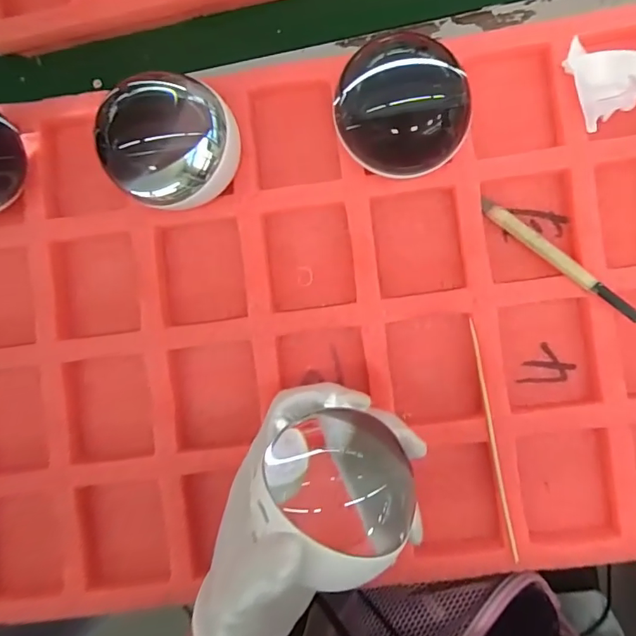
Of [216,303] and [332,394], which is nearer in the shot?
[332,394]

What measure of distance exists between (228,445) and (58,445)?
108mm

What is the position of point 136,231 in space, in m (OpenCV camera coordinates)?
(-0.114, -0.057, 0.318)

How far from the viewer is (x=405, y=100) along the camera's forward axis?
0.799 ft

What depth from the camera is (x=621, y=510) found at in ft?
0.938

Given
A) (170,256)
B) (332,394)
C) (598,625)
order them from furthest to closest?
(598,625) > (170,256) > (332,394)

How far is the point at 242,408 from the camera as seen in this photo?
1.060 feet

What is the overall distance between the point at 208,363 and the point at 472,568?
0.205m

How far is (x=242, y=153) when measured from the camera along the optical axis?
0.986ft

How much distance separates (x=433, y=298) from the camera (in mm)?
304

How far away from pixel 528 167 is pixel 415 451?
0.596ft

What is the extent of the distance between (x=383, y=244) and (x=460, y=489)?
164mm

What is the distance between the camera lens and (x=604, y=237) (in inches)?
10.74

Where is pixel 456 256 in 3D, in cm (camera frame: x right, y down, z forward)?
(9.1, -4.1, 30.3)

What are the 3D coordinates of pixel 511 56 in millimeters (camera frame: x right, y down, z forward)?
(121, -164, 274)

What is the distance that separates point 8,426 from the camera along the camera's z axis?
13.44 inches

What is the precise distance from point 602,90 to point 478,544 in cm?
29.4

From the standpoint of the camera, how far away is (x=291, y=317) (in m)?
0.313

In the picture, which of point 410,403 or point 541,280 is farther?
point 410,403

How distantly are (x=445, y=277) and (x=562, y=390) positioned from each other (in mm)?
104

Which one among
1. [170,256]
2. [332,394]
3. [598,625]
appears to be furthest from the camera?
[598,625]

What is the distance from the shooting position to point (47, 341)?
12.88 inches

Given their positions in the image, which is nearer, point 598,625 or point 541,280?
point 541,280
